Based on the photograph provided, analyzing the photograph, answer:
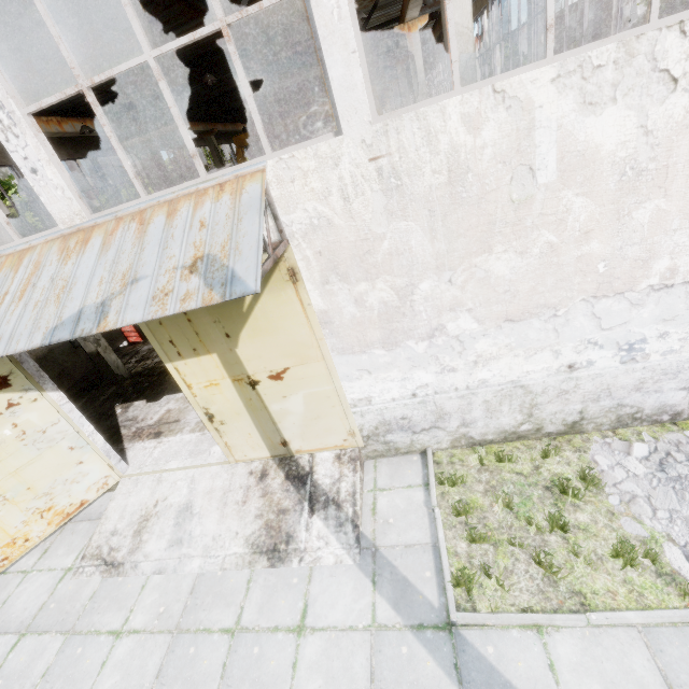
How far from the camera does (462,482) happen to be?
227 inches

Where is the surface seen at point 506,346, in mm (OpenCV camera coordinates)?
(2434, 24, 5176)

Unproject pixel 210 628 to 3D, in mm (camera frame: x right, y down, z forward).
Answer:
(-1951, 4130, 5016)

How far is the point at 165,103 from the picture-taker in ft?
65.8

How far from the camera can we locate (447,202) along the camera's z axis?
4195 mm

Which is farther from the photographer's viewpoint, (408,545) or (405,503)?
(405,503)

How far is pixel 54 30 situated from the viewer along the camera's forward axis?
3.76 meters

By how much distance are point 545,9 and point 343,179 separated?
8.16 ft

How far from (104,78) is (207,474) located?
660 centimetres

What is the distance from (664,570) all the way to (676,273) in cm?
364

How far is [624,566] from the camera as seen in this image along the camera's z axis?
423cm

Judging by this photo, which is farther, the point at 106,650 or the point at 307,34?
the point at 307,34

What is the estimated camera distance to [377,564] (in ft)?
16.7

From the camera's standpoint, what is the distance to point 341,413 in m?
6.17

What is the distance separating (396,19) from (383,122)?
14670mm

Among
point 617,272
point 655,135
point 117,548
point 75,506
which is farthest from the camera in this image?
point 75,506

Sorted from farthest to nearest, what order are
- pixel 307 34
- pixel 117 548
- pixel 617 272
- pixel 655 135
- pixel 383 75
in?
pixel 383 75 > pixel 307 34 > pixel 117 548 > pixel 617 272 > pixel 655 135

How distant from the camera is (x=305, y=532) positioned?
5.75 m

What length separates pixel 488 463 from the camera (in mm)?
5980

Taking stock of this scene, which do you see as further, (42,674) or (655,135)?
(42,674)

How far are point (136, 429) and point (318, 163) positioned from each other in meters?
8.75

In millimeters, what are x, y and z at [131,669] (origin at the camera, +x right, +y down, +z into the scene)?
(-2999, 4578, 4859)

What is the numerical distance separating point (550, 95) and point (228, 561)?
25.5ft
